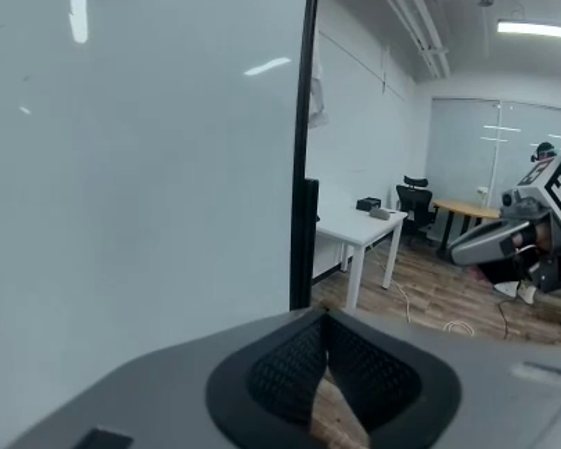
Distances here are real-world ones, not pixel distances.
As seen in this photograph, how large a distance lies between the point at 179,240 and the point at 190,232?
13 millimetres

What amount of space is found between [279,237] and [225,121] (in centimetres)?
15.5

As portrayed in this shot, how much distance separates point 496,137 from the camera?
76.05 inches

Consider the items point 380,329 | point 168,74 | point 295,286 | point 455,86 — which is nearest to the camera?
point 380,329

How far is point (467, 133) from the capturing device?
2.242m

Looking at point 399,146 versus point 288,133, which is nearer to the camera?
point 288,133

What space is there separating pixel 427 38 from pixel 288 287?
316.0 cm

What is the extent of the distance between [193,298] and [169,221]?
86mm

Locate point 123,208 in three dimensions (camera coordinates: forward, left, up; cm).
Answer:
(15.1, 12.4, 1.0)

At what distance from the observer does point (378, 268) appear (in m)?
2.227

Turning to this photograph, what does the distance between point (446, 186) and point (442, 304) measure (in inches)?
83.91

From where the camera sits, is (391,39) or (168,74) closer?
(168,74)

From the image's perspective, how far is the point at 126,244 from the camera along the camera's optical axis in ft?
0.520

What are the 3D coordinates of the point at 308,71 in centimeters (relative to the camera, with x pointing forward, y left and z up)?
(22.6, -2.9, 19.6)

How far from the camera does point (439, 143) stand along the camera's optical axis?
2.608 meters

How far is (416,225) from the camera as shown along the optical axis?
2.701 meters

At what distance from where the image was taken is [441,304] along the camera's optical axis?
155.9 cm

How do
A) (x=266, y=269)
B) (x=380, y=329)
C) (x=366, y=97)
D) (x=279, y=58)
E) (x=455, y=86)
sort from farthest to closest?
1. (x=455, y=86)
2. (x=366, y=97)
3. (x=266, y=269)
4. (x=279, y=58)
5. (x=380, y=329)

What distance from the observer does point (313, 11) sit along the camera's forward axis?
19.7 cm

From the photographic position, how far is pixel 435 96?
95.56 inches

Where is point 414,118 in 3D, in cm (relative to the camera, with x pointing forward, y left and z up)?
(278.3, -221.8, 178.6)

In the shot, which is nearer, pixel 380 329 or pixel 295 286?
pixel 380 329

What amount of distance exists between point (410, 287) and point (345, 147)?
1.554 m
